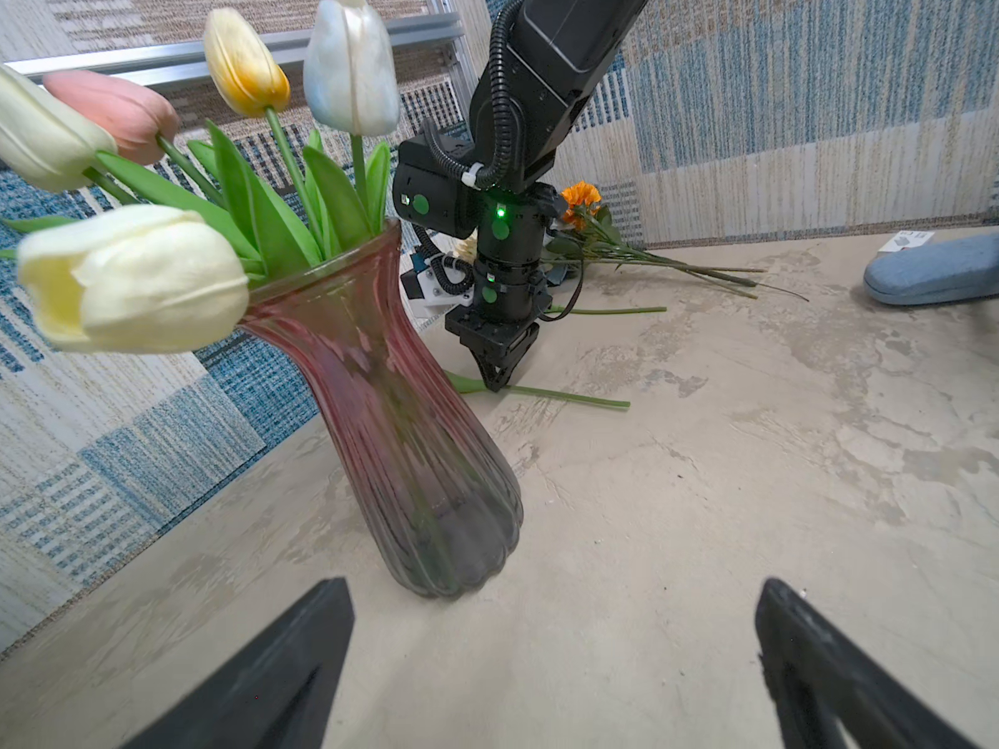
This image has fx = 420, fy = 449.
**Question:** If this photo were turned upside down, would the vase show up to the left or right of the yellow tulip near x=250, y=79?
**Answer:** Left.

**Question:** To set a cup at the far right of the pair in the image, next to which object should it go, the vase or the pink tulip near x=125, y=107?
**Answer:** The vase.

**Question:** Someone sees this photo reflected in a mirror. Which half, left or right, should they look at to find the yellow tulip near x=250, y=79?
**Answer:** Right.

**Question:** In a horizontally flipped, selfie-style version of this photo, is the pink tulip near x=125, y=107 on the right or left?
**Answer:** Right.

